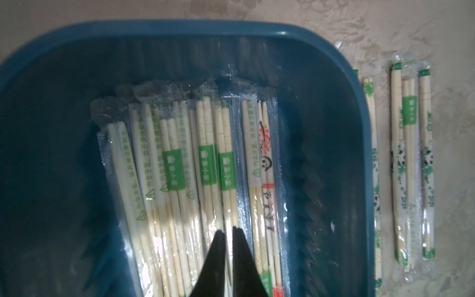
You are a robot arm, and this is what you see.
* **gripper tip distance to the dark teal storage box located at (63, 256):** 3.4 in
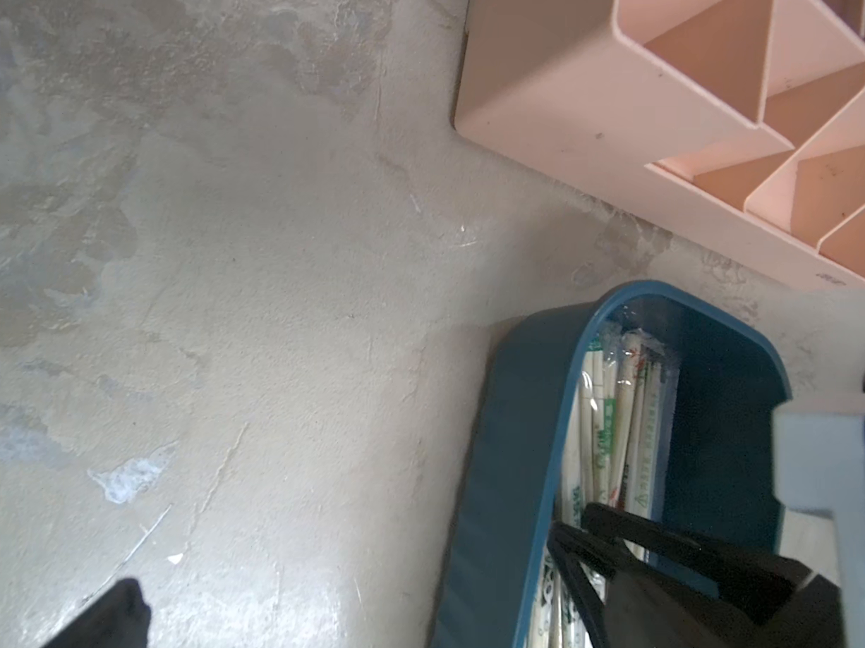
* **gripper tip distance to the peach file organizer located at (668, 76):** 6.8 in
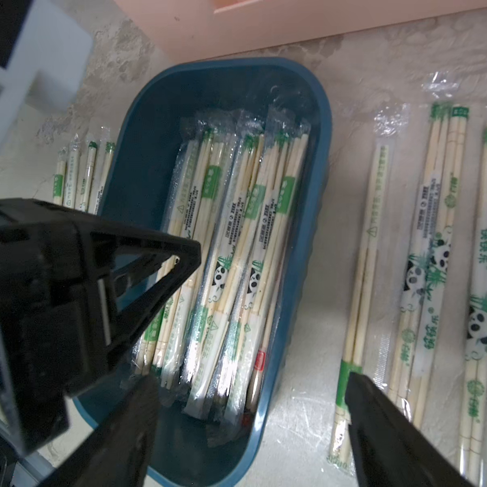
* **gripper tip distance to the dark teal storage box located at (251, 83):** 7.1 in
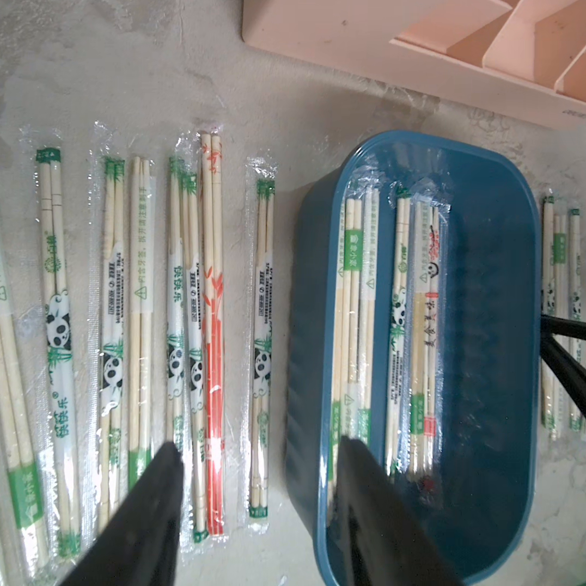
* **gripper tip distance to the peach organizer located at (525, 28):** 13.8 in
